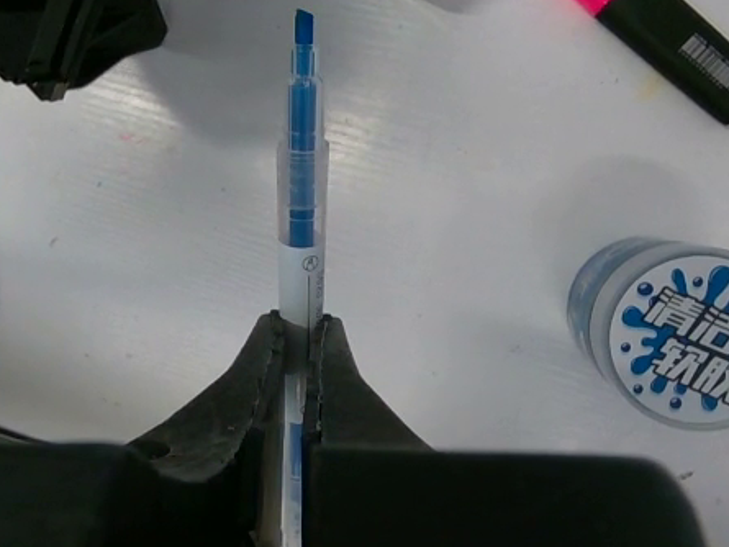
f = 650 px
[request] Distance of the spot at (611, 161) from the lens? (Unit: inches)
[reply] Its depth is about 11 inches.
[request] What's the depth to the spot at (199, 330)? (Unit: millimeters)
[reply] Maybe 323 millimeters.
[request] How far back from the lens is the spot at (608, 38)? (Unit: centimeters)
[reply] About 28 centimeters from the camera.
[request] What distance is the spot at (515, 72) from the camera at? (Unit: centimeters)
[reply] About 29 centimeters.
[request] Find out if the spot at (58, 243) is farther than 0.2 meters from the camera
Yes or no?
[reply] Yes
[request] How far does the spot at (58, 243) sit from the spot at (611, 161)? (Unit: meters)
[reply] approx 0.28 meters
